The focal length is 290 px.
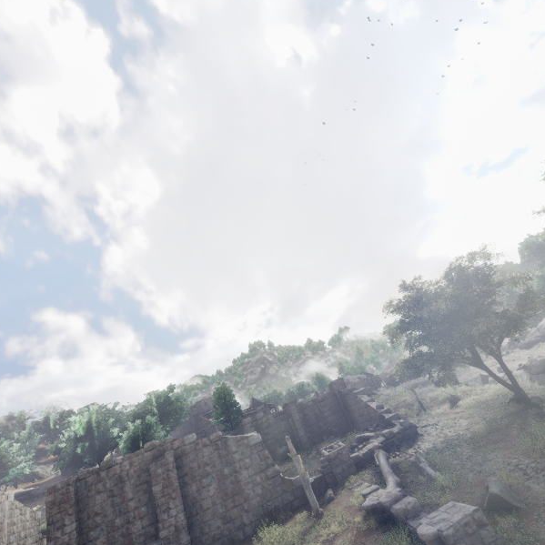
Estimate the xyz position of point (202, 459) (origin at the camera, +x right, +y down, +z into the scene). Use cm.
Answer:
(-396, 1067, 1635)

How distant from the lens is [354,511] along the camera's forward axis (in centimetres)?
1243

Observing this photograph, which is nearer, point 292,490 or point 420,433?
point 292,490

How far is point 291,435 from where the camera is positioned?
25.4 m

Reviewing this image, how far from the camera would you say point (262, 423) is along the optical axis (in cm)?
2581

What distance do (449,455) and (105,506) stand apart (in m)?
17.7

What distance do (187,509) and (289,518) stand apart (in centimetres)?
537

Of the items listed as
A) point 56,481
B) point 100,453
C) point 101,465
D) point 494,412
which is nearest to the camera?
point 101,465

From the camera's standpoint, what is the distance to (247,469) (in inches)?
638

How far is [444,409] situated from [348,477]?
10671 millimetres

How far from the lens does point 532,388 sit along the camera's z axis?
19764 mm

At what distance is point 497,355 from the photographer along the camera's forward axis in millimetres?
17055

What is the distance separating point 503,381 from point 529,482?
8.16m

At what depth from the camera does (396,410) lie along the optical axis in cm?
2744

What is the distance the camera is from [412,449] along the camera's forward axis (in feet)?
53.6

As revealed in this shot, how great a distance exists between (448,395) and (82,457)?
183 ft

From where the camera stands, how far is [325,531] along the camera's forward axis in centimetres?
1181

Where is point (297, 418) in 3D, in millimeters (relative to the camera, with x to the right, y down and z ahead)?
(2229, 13133, 25674)

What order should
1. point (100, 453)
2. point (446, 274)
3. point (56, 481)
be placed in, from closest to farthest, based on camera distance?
point (446, 274) → point (100, 453) → point (56, 481)

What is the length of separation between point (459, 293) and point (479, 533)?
1304 centimetres

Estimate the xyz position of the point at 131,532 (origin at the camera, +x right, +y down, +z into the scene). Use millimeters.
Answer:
(-7107, 13214, 14520)

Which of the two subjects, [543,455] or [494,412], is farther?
[494,412]

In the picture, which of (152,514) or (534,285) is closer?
(152,514)
